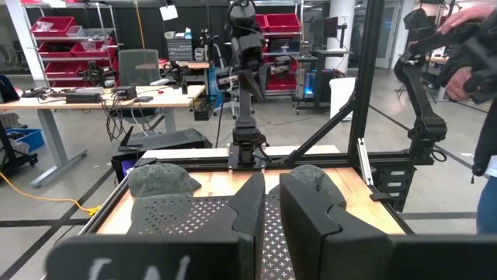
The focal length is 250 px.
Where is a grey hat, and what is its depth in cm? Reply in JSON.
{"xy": [159, 179], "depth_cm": 67.5}
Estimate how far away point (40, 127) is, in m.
3.255
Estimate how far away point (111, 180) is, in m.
2.405
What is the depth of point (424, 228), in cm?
178.7
